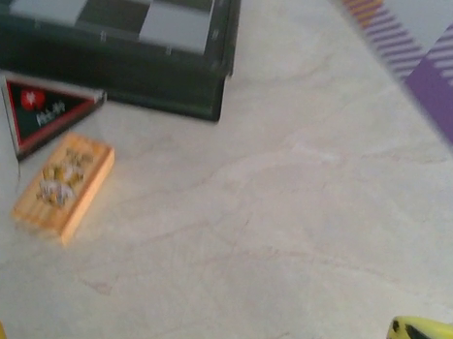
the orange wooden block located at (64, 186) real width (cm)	3.1
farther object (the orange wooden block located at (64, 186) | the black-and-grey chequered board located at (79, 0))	black-and-grey chequered board
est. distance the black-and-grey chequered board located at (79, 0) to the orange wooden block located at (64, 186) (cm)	12.9
